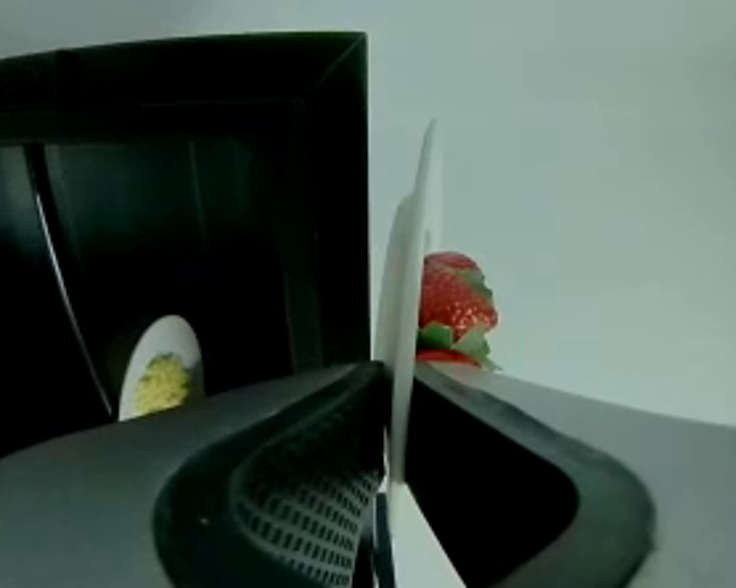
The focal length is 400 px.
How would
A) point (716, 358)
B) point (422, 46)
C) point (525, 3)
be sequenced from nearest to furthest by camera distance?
point (525, 3), point (422, 46), point (716, 358)

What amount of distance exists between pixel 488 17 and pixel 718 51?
0.648m

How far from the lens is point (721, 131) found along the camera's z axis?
805mm

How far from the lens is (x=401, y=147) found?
85.2cm

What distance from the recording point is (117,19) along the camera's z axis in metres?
0.579

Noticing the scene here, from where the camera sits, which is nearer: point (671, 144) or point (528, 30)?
point (528, 30)

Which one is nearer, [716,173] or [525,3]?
[525,3]

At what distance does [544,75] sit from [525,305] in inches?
21.43

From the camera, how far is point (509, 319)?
92.9 centimetres

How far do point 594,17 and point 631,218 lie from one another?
1.638 ft

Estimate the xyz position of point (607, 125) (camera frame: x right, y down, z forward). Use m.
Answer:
(0.592, -0.381, 0.823)

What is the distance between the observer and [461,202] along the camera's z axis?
0.882 metres

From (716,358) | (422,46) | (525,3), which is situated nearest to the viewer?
(525,3)

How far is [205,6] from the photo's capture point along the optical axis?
0.567 metres

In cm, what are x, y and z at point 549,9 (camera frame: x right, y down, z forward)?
(34.8, -51.6, 57.9)

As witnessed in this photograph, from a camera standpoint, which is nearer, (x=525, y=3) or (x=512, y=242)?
(x=525, y=3)

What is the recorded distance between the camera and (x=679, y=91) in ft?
2.518

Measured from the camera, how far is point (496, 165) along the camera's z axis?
860mm

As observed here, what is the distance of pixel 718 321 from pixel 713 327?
22 millimetres

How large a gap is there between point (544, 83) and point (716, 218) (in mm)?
613

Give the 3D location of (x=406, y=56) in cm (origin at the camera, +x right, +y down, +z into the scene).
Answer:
(8.3, -51.4, 76.9)

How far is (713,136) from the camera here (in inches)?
31.91

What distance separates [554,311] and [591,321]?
0.339ft
